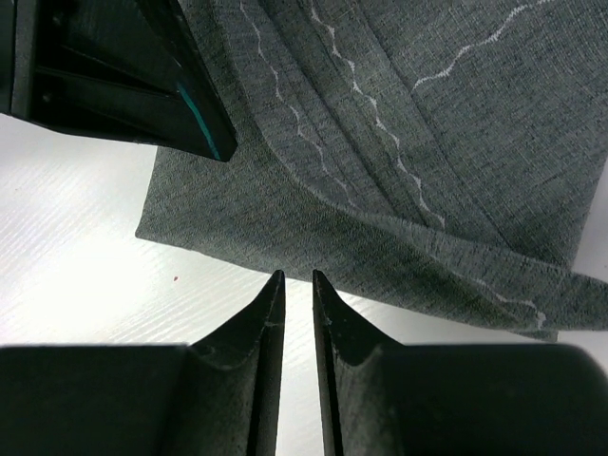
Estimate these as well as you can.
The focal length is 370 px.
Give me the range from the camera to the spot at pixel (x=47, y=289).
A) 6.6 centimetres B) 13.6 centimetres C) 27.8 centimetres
C) 27.8 centimetres

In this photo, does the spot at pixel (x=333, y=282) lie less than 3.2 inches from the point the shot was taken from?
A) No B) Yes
A) No

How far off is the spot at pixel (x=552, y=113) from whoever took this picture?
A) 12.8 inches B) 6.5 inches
B) 6.5 inches

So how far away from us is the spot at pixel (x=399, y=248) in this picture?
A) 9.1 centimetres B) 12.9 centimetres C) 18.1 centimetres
C) 18.1 centimetres

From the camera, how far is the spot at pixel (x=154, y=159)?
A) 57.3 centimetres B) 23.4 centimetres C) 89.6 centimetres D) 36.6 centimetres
B) 23.4 centimetres

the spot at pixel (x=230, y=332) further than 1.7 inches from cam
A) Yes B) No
A) Yes

